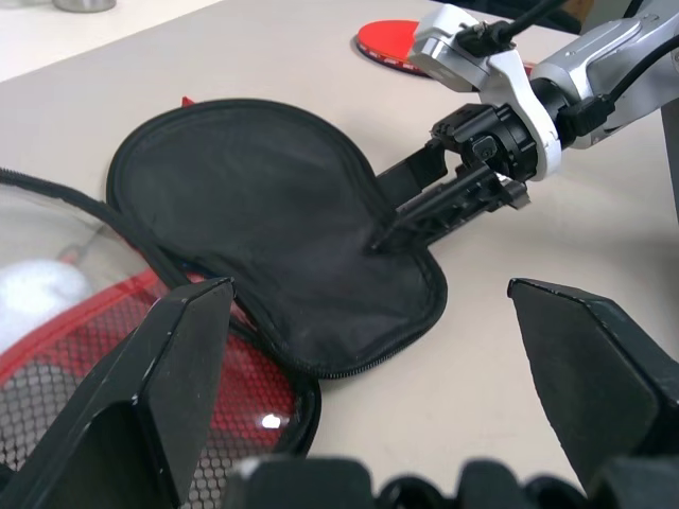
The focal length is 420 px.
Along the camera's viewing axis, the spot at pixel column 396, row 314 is 23 cm out.
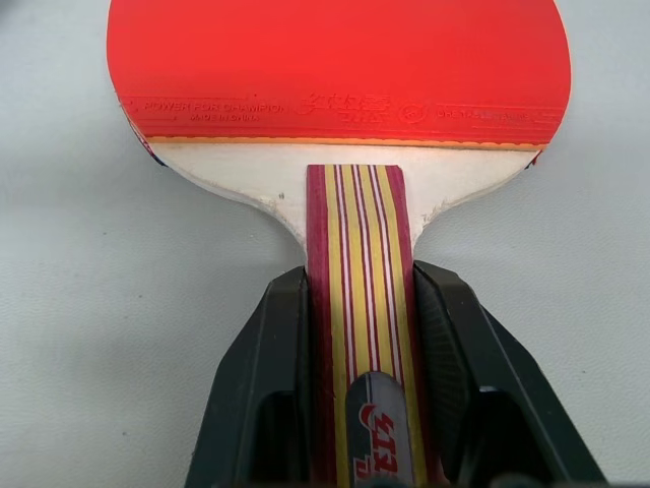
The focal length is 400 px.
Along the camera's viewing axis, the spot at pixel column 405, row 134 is 11 cm out.
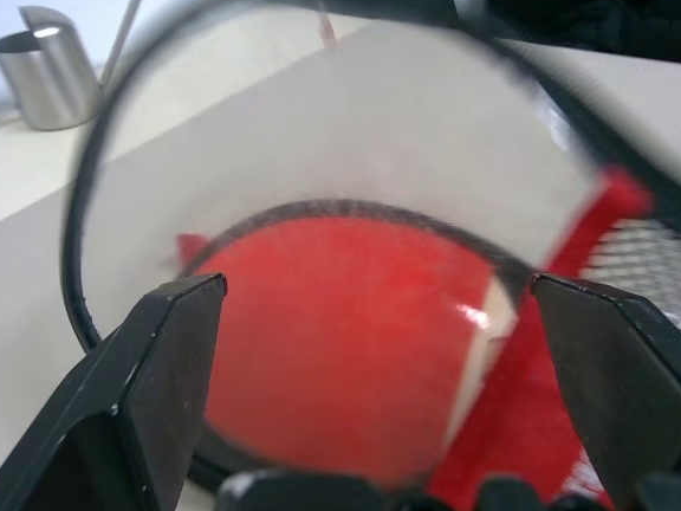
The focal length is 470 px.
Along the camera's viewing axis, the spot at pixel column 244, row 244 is 27 cm out.
